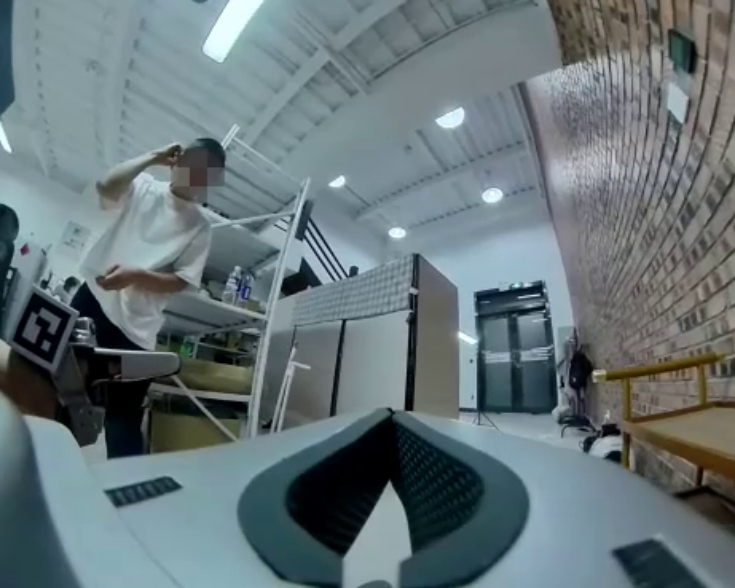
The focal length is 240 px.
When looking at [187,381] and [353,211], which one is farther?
[353,211]

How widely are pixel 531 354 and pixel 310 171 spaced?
17.959 ft

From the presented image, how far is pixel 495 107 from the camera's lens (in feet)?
11.44

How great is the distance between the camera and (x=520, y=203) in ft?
17.72

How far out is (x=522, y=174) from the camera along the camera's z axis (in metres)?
4.73

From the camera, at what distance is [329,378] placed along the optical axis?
2321mm

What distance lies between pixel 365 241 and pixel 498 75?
6.21m

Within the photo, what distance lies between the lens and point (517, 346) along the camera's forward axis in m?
4.82

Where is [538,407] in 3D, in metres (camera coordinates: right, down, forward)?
(3.593, 2.481, 4.125)

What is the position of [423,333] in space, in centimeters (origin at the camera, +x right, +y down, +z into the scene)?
(42.8, 31.1, 181.1)

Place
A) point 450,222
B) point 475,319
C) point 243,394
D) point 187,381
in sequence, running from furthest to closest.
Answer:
point 450,222 > point 475,319 > point 243,394 > point 187,381

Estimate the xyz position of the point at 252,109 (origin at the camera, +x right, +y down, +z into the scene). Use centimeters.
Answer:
(-108.8, -165.7, 179.4)

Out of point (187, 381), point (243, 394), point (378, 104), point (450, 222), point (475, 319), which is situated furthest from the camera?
point (450, 222)

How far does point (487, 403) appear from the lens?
191.60 inches

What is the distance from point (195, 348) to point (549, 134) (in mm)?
4722

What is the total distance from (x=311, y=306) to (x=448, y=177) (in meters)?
4.55

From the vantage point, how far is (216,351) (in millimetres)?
3836

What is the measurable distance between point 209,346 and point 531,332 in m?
6.44

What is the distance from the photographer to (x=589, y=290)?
210.9 centimetres

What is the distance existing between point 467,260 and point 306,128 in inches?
208.66

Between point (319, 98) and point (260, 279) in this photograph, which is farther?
point (260, 279)

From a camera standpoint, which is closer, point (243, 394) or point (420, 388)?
point (243, 394)

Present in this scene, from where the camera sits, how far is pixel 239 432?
1022 mm
